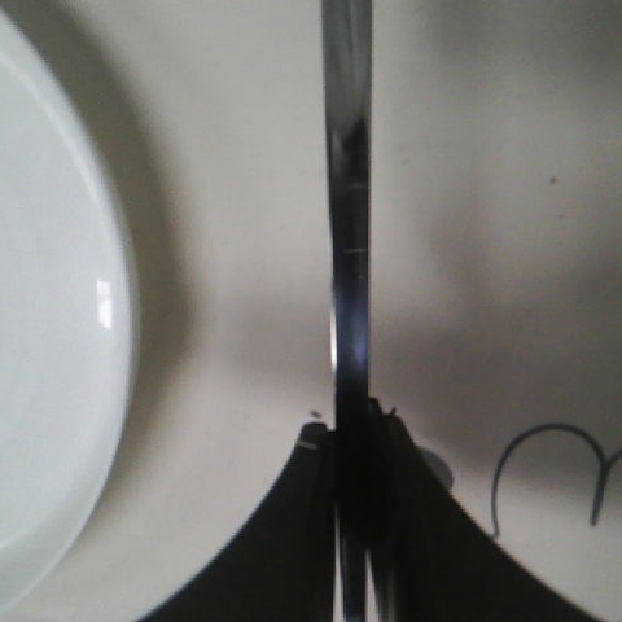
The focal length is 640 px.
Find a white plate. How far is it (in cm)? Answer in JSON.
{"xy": [31, 323], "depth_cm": 17.4}
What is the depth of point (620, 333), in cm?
15.0
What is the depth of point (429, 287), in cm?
15.7
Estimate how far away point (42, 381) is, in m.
0.175
